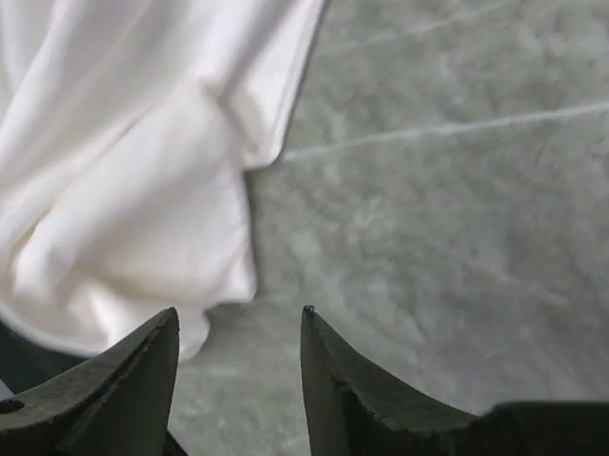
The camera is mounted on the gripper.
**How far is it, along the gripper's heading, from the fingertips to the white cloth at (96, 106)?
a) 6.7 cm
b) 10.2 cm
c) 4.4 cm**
b

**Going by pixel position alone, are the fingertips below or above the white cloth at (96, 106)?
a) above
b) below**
b

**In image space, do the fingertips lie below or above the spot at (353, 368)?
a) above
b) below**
a

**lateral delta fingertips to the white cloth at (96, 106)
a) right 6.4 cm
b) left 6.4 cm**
b

